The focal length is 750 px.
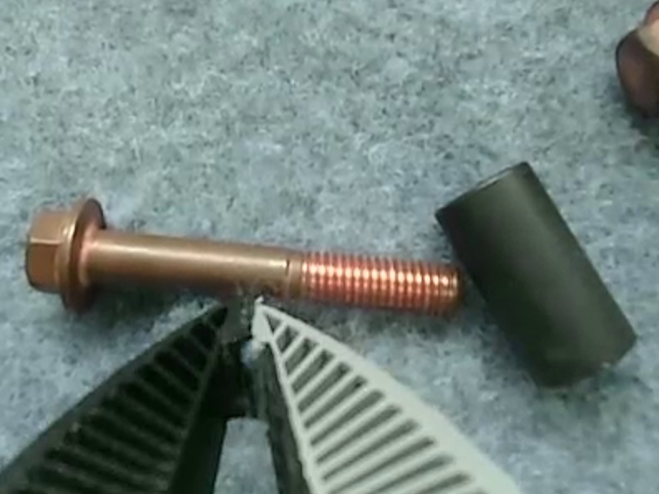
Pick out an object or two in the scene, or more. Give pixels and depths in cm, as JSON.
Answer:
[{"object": "copper bolt", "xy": [236, 266], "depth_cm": 12.9}, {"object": "loose sleeve", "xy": [533, 272], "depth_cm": 12.3}]

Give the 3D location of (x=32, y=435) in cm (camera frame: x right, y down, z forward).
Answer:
(-5.6, 3.5, 14.0)

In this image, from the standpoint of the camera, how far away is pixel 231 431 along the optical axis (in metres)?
0.138

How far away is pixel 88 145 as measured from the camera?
141 mm

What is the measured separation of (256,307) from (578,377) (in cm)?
5.3

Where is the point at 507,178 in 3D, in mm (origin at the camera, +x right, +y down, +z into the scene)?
(29, -11, 123)

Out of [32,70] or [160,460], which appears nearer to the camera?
[160,460]

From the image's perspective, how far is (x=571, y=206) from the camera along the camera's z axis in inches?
5.34

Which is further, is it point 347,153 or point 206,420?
point 347,153

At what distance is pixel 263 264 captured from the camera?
5.08 inches

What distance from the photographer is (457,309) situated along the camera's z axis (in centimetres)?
13.5

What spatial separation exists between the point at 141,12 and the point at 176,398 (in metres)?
0.077

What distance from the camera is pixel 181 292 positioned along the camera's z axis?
0.139 metres

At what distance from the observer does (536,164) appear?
0.136 meters

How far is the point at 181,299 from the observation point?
13.9cm

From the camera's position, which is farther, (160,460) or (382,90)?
(382,90)

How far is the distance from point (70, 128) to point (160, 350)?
5.4cm

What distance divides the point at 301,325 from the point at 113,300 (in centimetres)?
4.2
